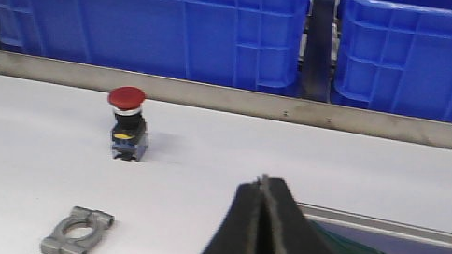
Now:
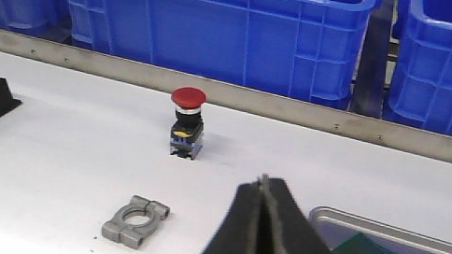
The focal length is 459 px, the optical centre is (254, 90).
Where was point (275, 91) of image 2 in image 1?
[221, 82]
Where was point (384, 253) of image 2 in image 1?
[335, 239]
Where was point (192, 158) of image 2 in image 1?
[137, 160]
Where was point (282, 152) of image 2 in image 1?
[231, 145]
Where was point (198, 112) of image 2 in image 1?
[138, 112]
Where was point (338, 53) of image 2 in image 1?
[280, 39]
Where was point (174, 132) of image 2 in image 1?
[114, 135]
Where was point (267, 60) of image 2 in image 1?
[209, 51]
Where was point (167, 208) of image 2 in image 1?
[111, 217]
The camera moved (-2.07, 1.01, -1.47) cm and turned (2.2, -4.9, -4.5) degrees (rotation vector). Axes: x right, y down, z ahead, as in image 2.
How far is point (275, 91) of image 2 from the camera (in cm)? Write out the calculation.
Match in image 1: (221, 82)
Lens distortion: small
Without the rotation = (221, 82) rotated by (-2.2, 4.9, 4.5) degrees = (260, 99)
Shift in x = 260 - 275 = -15 px
Pixels from centre = 260 - 254 = 6 px
Depth = (focal length · move right - pixels from centre · move ahead) / shift = (459 · (-2.07) - 6 · (-1.47)) / (-15) = (-950.13 - (-8.82)) / (-15) = -941.31 / (-15) = 62.8 cm
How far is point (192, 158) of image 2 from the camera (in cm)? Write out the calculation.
Match in image 1: (137, 160)
Lens distortion: small
Without the rotation = (137, 160) rotated by (-2.2, 4.9, 4.5) degrees = (172, 169)
Shift in x = 172 - 192 = -20 px
Pixels from centre = 172 - 254 = -82 px
Depth = (focal length · move right - pixels from centre · move ahead) / shift = (459 · (-2.07) - (-82) · (-1.47)) / (-20) = (-950.13 - 120.54) / (-20) = -1070.67 / (-20) = 53.5 cm
